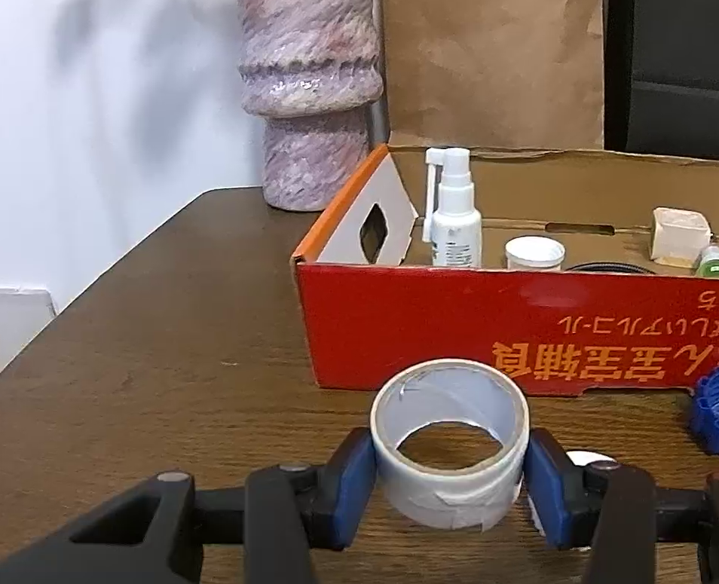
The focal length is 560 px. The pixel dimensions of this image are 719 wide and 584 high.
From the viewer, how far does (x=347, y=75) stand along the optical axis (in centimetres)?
46.8

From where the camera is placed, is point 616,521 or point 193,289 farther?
point 193,289

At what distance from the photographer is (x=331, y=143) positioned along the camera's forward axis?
503mm

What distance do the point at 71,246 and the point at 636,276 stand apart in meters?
0.775

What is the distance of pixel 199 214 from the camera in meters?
0.557

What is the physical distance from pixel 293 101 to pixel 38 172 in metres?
0.485

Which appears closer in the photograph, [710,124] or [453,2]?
[710,124]

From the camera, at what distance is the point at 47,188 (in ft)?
2.373

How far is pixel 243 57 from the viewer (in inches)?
18.59

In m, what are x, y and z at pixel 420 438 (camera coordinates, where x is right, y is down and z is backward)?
(0.026, 0.066, -0.247)

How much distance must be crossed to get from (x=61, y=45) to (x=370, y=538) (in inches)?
28.23

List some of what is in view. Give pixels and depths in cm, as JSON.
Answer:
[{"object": "counter", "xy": [154, 343], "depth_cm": 34.2}, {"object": "tape roll", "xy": [448, 441], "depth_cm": 24.4}, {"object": "red box", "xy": [607, 328], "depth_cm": 23.3}]

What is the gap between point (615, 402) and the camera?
251mm

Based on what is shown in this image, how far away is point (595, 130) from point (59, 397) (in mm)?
478

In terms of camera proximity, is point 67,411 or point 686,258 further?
point 686,258

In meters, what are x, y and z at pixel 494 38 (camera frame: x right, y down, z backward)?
(0.115, -0.230, -0.462)

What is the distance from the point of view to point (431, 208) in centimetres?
32.4

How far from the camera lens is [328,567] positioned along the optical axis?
19.1 cm
